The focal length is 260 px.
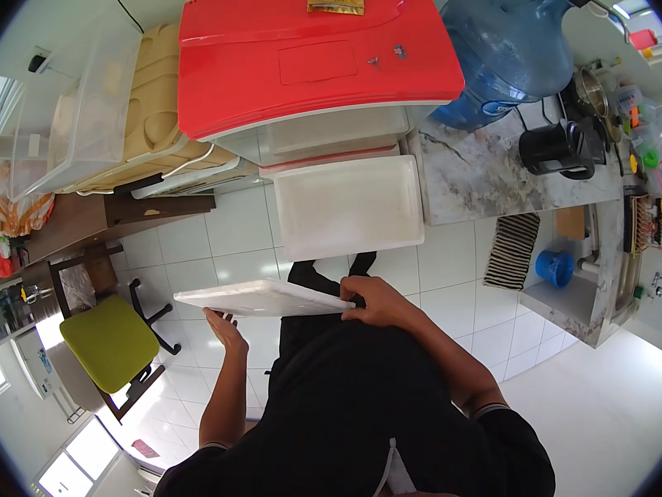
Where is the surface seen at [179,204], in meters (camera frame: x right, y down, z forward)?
(-0.651, -0.182, 0.940)

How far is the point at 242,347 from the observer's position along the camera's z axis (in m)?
0.537

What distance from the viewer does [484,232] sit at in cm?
132.4

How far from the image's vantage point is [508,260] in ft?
4.426

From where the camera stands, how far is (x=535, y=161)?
0.508m

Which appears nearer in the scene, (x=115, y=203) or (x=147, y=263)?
(x=115, y=203)

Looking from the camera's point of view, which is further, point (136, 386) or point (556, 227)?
point (556, 227)

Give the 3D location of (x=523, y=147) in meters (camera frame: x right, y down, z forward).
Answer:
(0.551, -0.285, 0.531)

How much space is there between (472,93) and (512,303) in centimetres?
156.5

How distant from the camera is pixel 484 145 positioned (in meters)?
0.554

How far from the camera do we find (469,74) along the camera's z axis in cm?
34.6

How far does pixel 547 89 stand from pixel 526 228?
4.538 feet

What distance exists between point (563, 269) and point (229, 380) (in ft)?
6.160

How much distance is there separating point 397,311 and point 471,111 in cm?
45.0

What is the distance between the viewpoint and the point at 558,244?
4.033ft

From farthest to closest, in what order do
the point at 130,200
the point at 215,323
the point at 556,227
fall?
the point at 556,227 > the point at 130,200 > the point at 215,323

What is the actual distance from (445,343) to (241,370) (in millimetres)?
427

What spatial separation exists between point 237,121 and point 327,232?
0.542 m

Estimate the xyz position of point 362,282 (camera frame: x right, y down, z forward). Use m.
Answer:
(0.056, 0.061, 0.448)

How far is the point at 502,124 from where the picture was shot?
0.541 metres

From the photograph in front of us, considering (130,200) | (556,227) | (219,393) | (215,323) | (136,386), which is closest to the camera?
(219,393)

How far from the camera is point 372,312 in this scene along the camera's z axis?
1.410 ft

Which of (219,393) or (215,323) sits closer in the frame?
(219,393)
